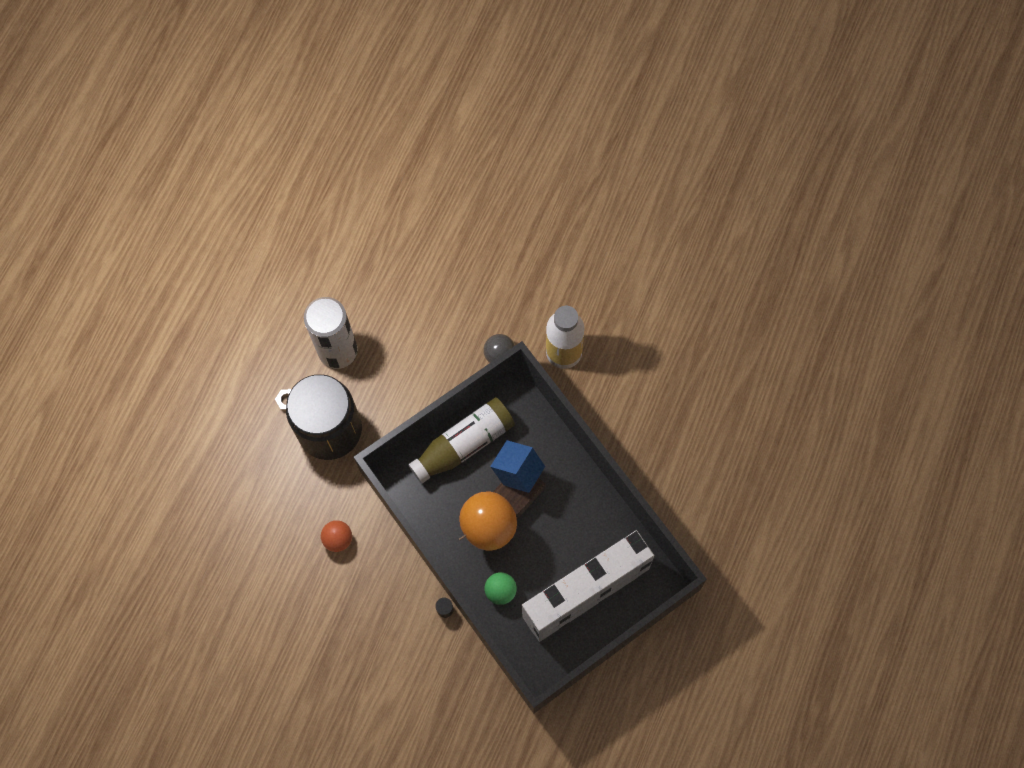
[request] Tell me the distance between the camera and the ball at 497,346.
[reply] 1.93m
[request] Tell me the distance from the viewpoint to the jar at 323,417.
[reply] 1.83m
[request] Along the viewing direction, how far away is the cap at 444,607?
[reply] 1.85m
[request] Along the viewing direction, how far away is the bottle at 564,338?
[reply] 1.87m
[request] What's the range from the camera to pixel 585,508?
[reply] 1.90m
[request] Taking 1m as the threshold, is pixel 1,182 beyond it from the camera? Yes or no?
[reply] yes
